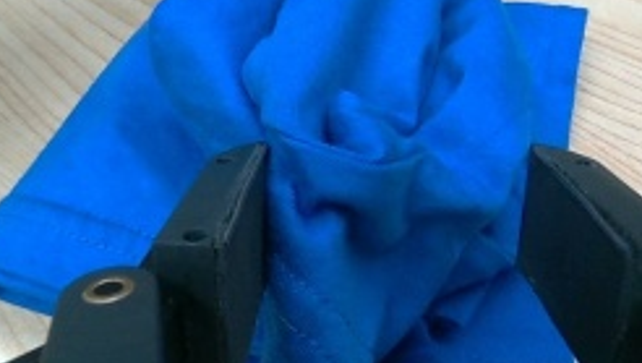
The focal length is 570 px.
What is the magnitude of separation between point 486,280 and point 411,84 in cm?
4.8

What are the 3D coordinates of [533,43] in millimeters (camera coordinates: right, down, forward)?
(72, -47, 186)

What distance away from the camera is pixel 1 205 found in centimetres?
15.4

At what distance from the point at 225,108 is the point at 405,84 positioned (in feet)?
0.11

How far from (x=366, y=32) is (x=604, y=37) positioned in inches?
4.98

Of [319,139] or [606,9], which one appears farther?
[606,9]

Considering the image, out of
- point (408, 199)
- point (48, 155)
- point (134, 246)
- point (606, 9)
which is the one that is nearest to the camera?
point (408, 199)

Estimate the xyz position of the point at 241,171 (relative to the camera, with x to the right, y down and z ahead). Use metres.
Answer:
(-0.012, -0.002, 0.089)

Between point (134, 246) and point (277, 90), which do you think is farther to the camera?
point (134, 246)

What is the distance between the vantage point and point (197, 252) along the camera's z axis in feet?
0.23

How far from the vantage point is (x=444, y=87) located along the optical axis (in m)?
0.12

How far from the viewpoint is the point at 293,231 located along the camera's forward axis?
93 mm

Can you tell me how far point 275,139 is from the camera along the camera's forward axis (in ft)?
0.32

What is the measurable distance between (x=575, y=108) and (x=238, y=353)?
148mm

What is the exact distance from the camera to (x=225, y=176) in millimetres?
88

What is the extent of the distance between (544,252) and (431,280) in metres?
0.02

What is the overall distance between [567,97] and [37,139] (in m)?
0.17

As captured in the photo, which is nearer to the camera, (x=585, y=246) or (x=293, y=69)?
(x=585, y=246)

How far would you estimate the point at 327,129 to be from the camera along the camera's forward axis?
0.330ft

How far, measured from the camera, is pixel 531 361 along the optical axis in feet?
0.39

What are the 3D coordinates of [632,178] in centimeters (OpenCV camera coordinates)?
(9.3, -0.1, 16.5)

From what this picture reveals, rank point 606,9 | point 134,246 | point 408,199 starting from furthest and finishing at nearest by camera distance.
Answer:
1. point 606,9
2. point 134,246
3. point 408,199

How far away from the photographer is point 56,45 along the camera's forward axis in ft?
0.69
